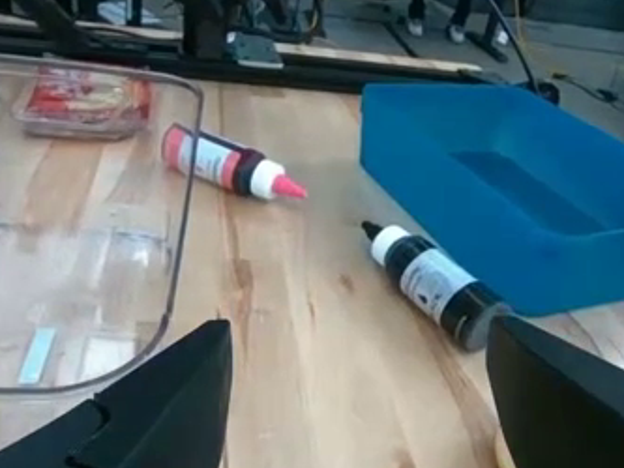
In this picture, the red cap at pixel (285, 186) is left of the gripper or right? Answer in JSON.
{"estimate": "left"}
